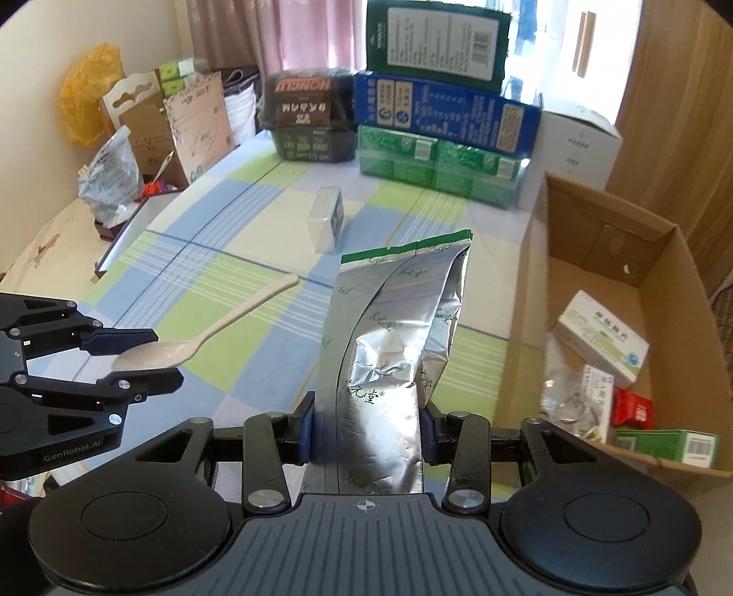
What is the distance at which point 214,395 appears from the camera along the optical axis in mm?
330

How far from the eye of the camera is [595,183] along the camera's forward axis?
41.2 centimetres

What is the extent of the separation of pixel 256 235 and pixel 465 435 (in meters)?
0.47

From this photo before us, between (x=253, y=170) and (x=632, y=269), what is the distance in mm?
678

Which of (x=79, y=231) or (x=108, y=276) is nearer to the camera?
(x=108, y=276)

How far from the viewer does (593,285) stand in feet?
1.34

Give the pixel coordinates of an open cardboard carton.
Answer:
(526,293)

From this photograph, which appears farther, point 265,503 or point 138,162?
point 138,162

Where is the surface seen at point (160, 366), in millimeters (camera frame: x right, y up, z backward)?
(-133, -32, -194)

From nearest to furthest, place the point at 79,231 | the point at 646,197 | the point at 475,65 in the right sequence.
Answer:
the point at 475,65
the point at 646,197
the point at 79,231

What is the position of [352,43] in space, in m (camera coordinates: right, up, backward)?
(-0.056, 1.199, -1.149)

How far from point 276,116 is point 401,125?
225mm

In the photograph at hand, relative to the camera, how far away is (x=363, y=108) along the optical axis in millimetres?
474

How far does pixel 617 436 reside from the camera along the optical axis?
0.27m

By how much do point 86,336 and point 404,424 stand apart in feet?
0.65

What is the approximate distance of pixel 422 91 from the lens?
414 mm

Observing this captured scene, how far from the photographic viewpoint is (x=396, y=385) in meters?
0.10

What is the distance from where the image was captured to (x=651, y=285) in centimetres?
36.1
